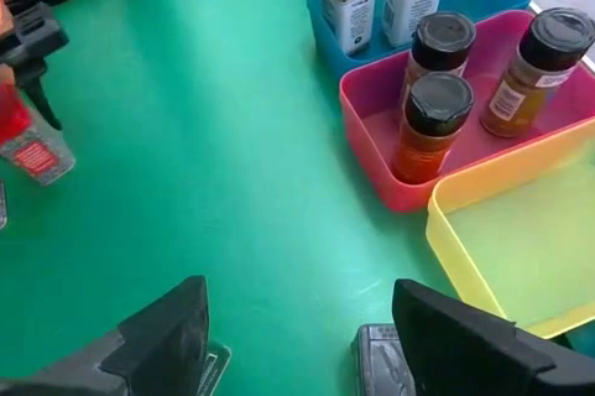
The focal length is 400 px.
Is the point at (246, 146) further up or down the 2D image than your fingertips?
Up.
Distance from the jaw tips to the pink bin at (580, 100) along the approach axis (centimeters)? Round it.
About 25 centimeters.
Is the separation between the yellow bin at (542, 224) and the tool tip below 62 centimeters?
Yes.
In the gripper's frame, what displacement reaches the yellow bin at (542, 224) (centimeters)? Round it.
Right: 23 centimeters, down: 6 centimeters, forward: 23 centimeters.
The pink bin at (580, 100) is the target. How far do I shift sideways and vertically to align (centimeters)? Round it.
Right: 25 centimeters, up: 4 centimeters.
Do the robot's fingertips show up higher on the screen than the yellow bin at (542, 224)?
No.
